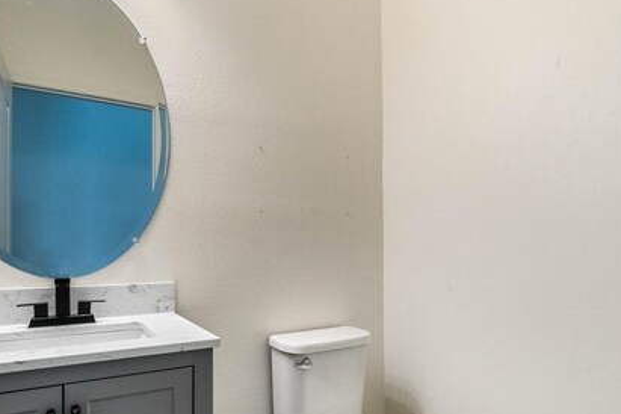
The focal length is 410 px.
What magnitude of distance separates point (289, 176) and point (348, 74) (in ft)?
1.84

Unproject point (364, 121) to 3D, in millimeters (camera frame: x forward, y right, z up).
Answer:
(1933, 253, 380)

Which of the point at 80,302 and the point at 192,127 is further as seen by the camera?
the point at 192,127

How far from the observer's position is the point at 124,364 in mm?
943

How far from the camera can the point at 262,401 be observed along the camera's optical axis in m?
1.52

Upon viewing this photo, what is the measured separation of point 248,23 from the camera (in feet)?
5.49

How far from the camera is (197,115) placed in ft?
5.02

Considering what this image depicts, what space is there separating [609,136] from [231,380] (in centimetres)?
143

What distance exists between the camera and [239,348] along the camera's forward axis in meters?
1.50

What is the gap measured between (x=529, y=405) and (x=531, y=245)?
1.70 ft

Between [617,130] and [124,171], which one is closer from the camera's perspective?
[617,130]

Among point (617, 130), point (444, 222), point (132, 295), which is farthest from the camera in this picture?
point (444, 222)

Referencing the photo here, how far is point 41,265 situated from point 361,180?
1249mm

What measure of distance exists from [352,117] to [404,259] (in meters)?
0.67

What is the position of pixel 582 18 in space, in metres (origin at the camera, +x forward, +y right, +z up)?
(1.24, 0.79, 0.54)

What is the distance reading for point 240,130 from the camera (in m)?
1.61

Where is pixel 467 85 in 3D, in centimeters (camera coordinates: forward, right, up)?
(157, 59, 44)

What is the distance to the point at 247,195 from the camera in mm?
1591

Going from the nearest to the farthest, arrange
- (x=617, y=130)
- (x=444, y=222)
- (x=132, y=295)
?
(x=617, y=130) < (x=132, y=295) < (x=444, y=222)

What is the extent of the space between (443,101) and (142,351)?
4.53 feet

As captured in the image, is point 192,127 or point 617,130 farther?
point 192,127

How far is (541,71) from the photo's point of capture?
1336 millimetres

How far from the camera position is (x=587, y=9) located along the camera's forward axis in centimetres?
123
